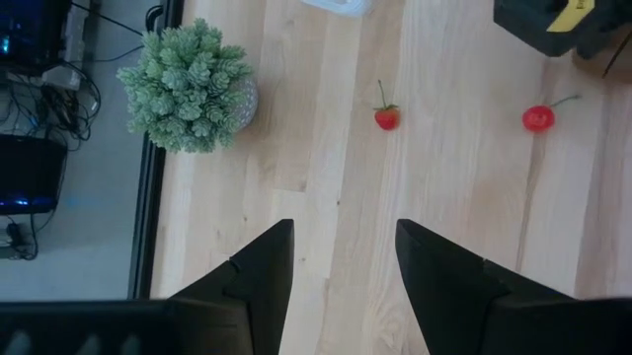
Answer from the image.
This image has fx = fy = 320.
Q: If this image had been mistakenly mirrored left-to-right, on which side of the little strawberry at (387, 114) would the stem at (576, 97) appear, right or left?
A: Left.
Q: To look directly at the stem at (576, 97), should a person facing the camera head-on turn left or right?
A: Left.
